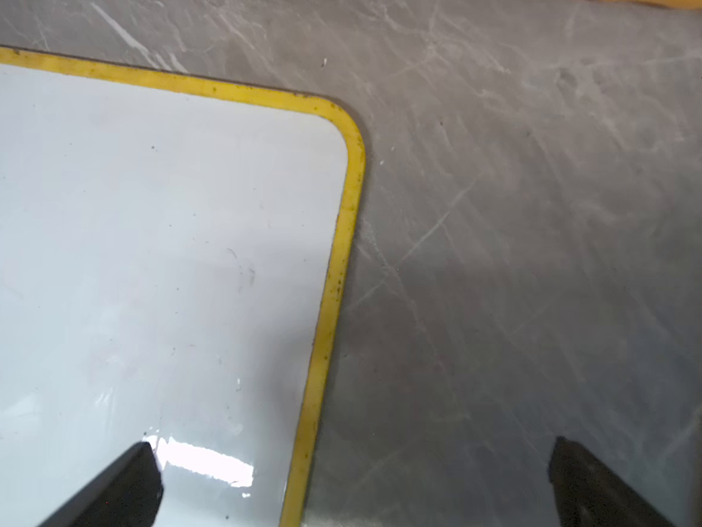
**In the gripper frame, where vertically is the yellow-rimmed whiteboard near (75, 234) compared with the gripper's line of pointing?
Options: down 2 centimetres | up 2 centimetres**
up 2 centimetres

**Quick check: fingertips to the yellow-rimmed whiteboard near (75, 234), along the approach axis, how far?
Options: 72 centimetres | 7 centimetres | 15 centimetres | 33 centimetres**
7 centimetres

**What left-right shift would put the TCP in line with the yellow-rimmed whiteboard near (75, 234)?
Options: left 11 centimetres | right 11 centimetres**
left 11 centimetres

